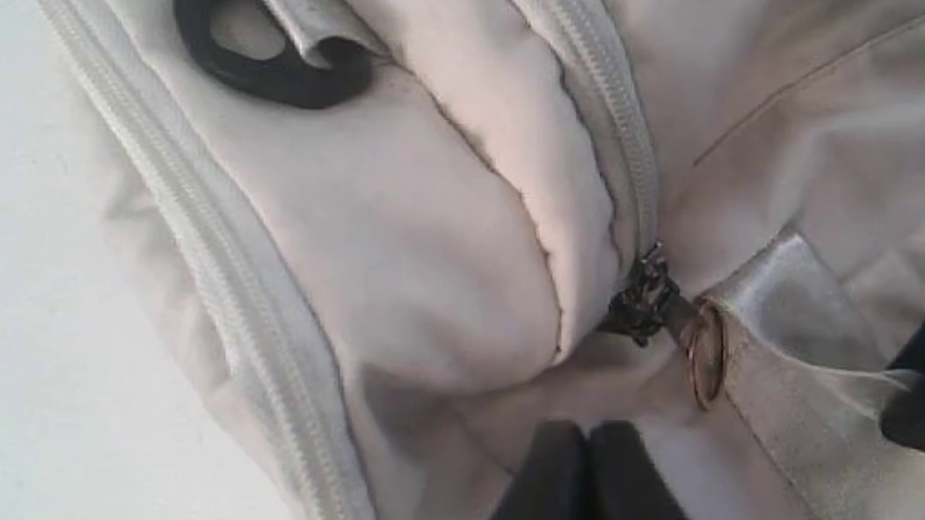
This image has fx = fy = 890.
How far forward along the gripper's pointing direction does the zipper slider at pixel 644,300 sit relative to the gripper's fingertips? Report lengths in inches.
4.3 inches

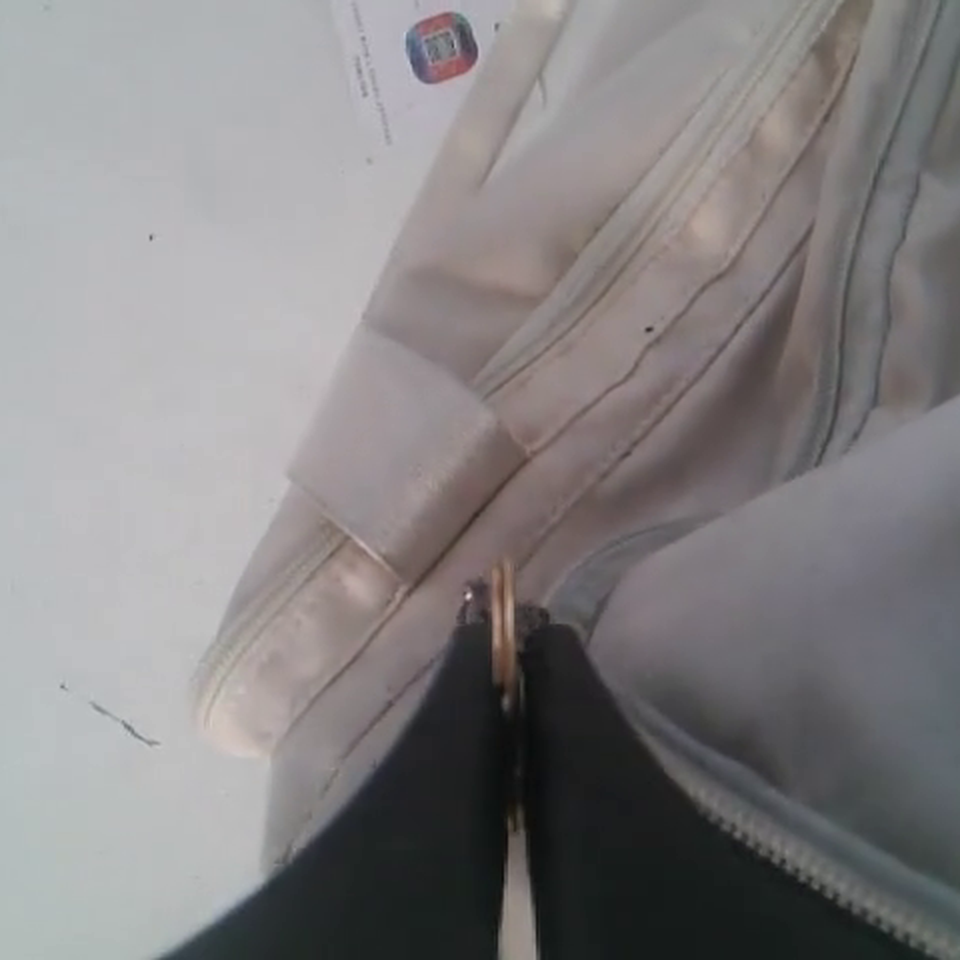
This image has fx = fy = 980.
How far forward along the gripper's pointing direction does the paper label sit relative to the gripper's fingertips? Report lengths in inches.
11.2 inches

